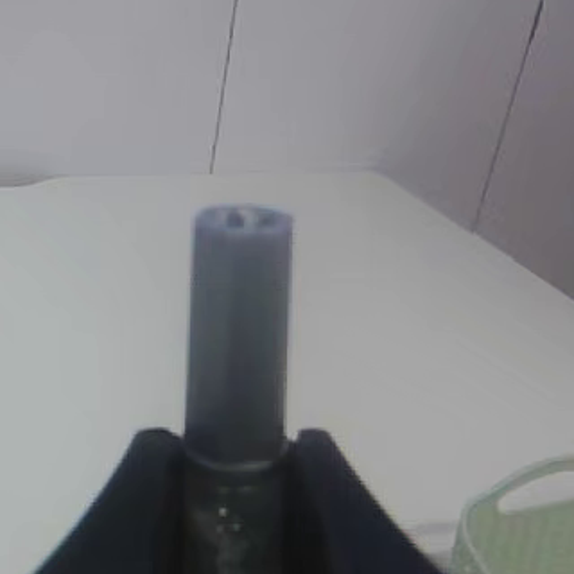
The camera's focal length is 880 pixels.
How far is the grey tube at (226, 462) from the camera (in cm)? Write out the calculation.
Actual size ≈ 1.1 cm
Endpoints: (186, 461), (278, 464)
Apparent size = √((278 - 186)² + (464 - 461)²) = 92 px
Depth = focal length · actual size / apparent size = 880 · 1.1 / 92 = 10.5 cm
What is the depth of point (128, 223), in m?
0.827
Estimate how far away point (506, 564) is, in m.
0.435
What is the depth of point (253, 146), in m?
0.988
